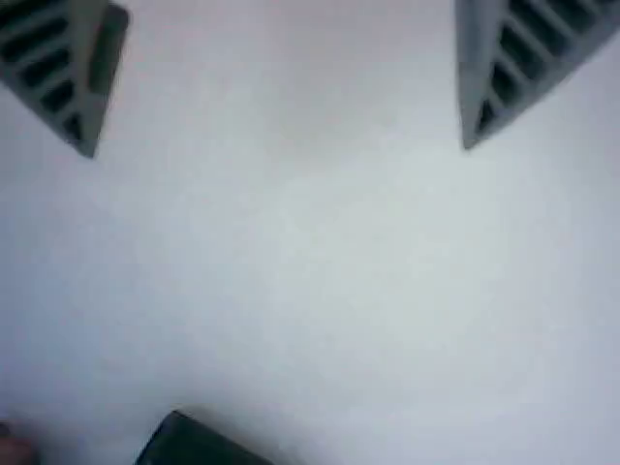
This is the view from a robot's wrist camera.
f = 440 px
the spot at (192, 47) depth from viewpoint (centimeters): 19.6
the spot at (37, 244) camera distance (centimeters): 17.3
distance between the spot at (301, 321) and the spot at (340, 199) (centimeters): 5.0
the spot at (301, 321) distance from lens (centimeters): 16.3
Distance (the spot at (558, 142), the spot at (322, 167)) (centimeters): 9.6
